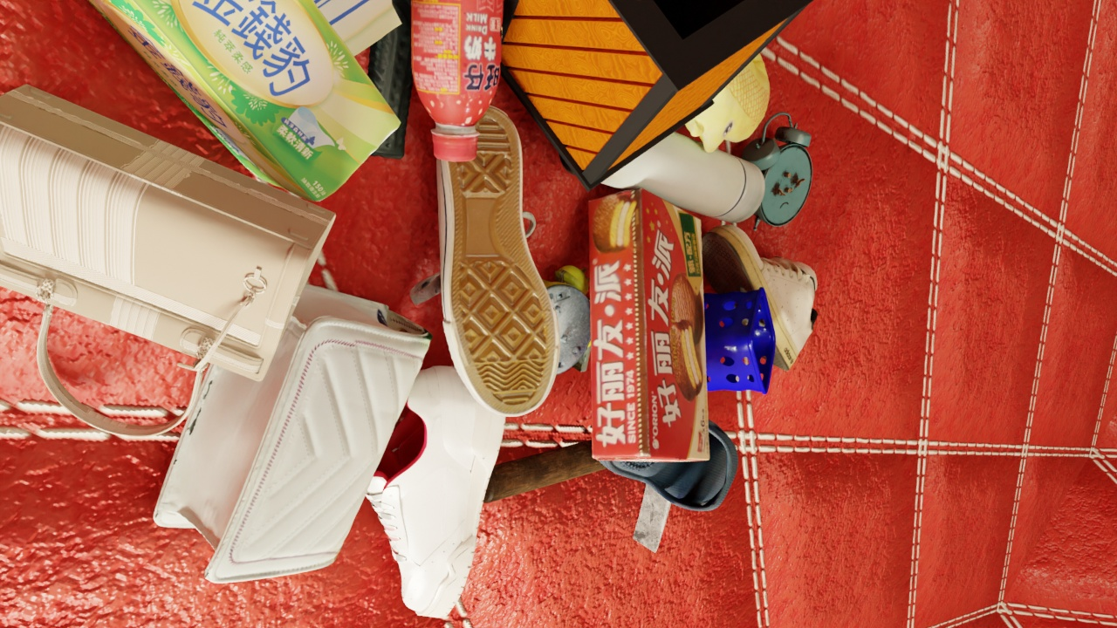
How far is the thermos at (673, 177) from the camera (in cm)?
74.9
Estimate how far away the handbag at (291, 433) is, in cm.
58.2
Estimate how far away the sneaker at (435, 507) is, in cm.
68.1
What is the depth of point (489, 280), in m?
0.59
